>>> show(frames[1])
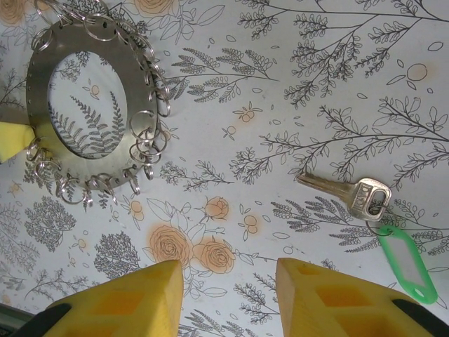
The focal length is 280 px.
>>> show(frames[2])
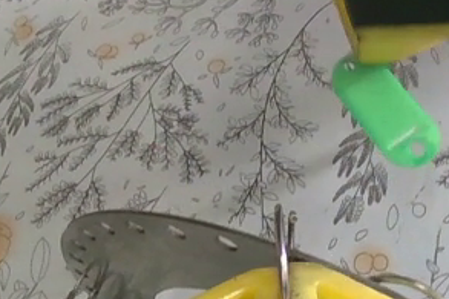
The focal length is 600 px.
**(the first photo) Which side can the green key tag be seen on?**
right

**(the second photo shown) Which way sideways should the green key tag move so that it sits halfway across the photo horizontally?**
left

